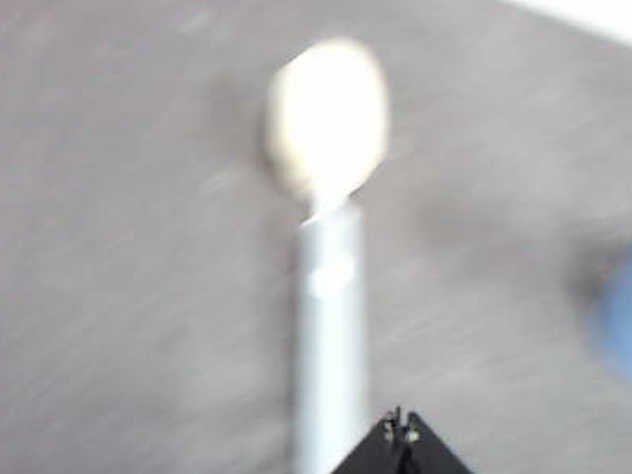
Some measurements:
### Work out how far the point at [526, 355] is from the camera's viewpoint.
34.4 centimeters

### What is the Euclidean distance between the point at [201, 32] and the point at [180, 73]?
5.7 centimeters

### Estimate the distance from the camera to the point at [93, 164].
34.5 centimeters

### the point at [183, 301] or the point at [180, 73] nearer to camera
The point at [183, 301]

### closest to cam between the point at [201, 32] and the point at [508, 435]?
The point at [508, 435]

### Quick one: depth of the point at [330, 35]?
54.4 centimeters

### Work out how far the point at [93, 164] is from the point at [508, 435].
22.1 centimeters

